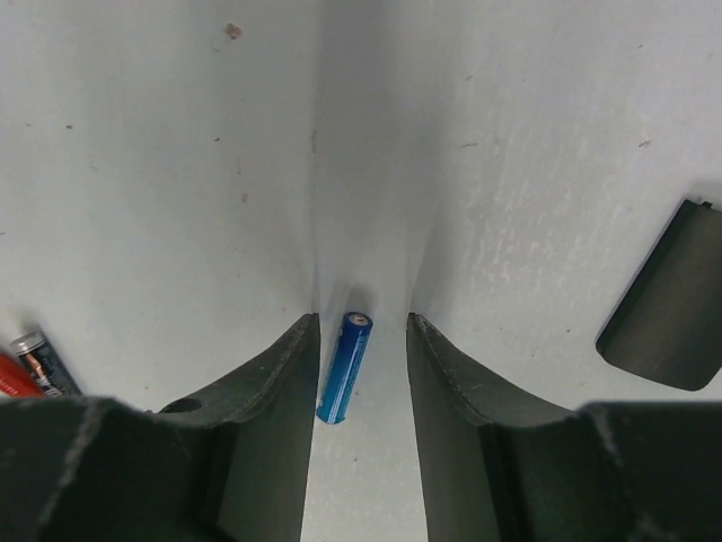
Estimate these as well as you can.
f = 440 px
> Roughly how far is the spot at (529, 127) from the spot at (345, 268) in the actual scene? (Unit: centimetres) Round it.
approximately 7 cm
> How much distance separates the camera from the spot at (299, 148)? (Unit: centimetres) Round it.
approximately 14 cm
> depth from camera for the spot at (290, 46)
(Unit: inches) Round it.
approximately 5 in
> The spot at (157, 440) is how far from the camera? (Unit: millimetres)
approximately 41 mm
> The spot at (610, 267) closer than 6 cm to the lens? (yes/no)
no
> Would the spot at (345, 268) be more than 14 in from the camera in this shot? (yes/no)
no
